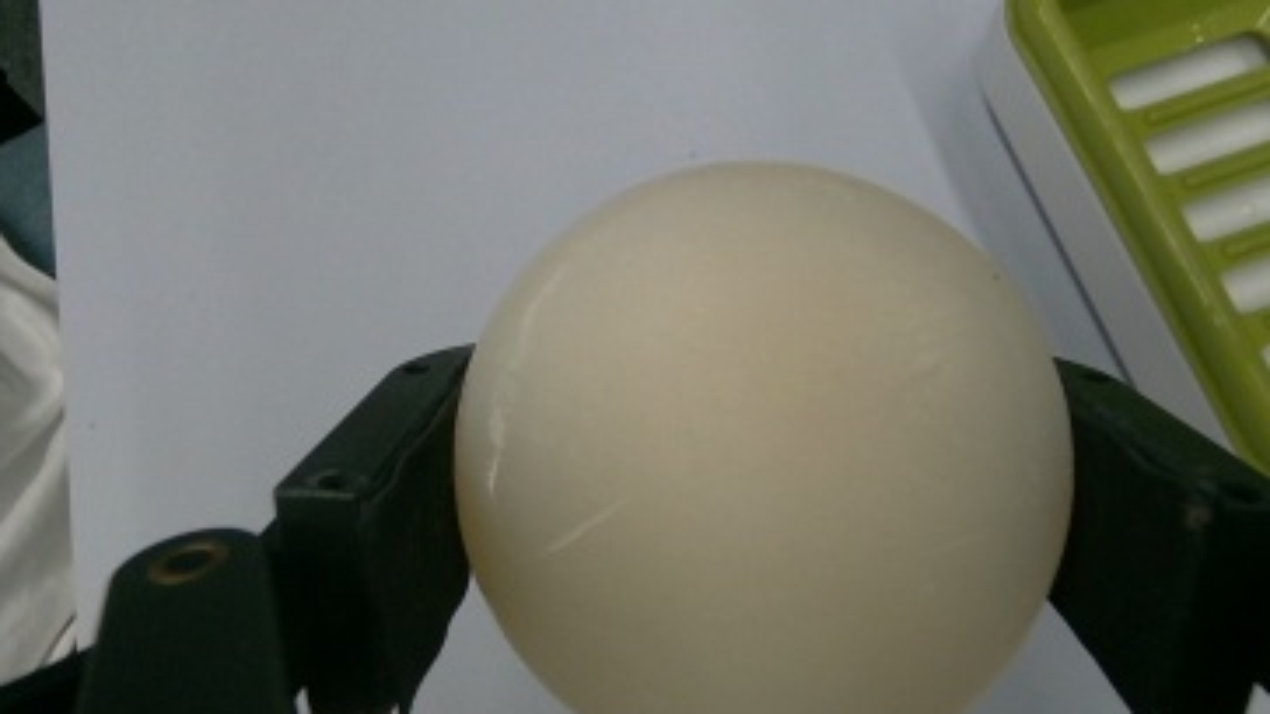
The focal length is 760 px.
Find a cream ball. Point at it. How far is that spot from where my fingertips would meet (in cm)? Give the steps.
Where the fingertips would meet: at (727, 380), depth ~ 11.2 cm
Cream ball: at (764, 425), depth ~ 7.3 cm
Forward = object depth - fingertip depth = 7.3 - 11.2 = -3.9 cm
Right of the fingertips ~ 0.0 cm
Down from the fingertips ~ 0.2 cm
Straight-line distance = sqrt(forward**2 + right**2 + down**2) = sqrt((-3.9)**2 + 0.0**2 + 0.2**2) = 3.9 cm
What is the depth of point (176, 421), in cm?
17.8
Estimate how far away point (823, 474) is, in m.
0.073
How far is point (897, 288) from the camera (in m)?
0.074
